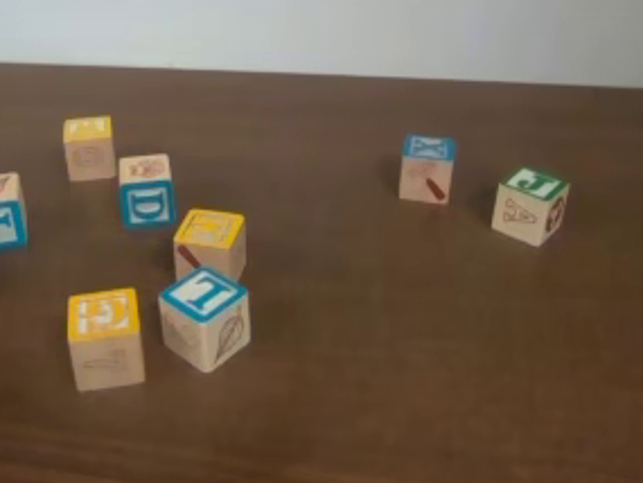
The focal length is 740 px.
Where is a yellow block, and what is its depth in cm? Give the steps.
Pixel: (104, 310)
Endpoints: (68, 319), (135, 310)
Span in pixels = √((135 − 68)² + (319 − 310)²) = 68 px
Physical span ≈ 3.0 cm
Depth = focal length × physical span / span in pixels = 740 × 3.0 / 68 = 32.6 cm
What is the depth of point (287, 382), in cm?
33.8
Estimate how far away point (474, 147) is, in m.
0.537
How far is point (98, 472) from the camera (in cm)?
29.4
